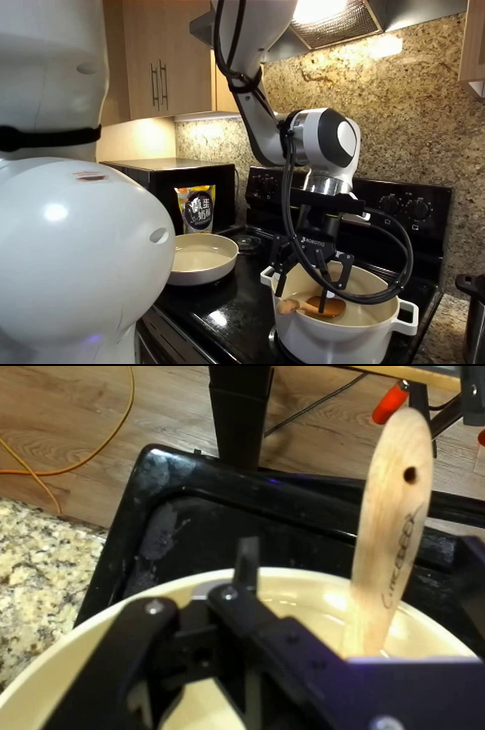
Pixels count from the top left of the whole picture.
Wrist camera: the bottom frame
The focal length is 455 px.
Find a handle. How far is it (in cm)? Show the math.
Pixel: (393, 529)
Opposite edges: (357, 528), (420, 540)
Size in the image = √((420 − 357)² + (540 − 528)²) = 64 px
True size ≈ 2.3 cm
Depth = focal length × true size / size in the image = 455 × 2.3 / 64 = 16.4 cm
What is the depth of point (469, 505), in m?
0.399
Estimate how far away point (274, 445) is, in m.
1.286
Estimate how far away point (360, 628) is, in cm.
17.9
